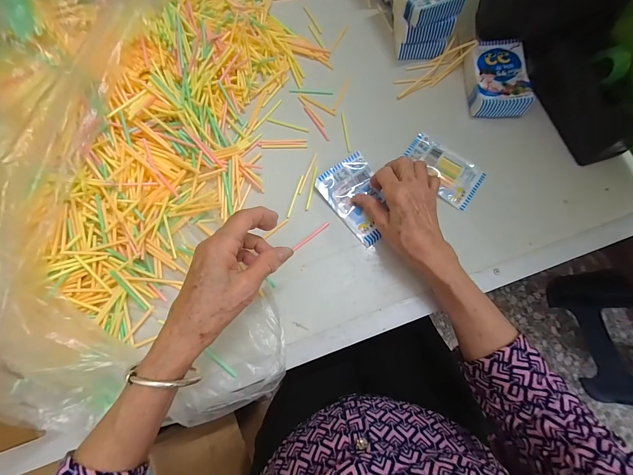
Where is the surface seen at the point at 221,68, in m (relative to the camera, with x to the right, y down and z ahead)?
(-0.133, -0.236, 0.420)

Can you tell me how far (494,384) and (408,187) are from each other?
219 millimetres

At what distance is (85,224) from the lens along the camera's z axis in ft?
1.158

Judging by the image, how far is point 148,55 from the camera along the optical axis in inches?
15.38

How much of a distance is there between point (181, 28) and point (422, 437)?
59.2cm

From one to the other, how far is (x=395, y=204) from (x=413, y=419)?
0.823ft

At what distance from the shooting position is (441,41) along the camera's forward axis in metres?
0.426

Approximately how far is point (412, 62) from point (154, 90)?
1.198 ft

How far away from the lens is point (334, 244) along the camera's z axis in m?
0.371

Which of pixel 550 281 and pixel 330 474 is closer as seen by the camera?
pixel 330 474

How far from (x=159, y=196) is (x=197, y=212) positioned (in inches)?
2.03

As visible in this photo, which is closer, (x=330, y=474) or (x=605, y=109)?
(x=330, y=474)

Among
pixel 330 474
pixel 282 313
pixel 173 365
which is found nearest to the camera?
pixel 173 365

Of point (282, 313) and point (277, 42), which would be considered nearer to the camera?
point (282, 313)

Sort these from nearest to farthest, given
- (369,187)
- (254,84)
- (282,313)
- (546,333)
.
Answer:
(282,313) → (369,187) → (254,84) → (546,333)

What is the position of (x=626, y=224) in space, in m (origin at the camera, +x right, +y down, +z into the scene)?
(0.378, -0.016, 0.365)

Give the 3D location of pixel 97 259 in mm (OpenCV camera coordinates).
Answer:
(-262, 27, 358)

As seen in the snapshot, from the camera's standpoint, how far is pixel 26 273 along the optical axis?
298mm

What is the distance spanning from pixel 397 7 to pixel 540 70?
0.214 m

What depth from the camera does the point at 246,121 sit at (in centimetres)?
42.6

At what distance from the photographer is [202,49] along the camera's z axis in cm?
41.1

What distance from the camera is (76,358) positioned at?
0.939 feet

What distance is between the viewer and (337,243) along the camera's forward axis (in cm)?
37.1
